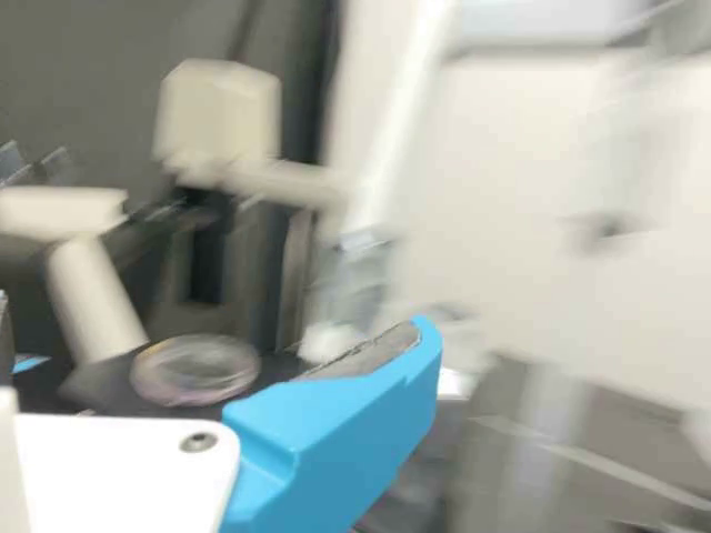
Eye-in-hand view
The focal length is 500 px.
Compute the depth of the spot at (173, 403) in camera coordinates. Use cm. 45.3
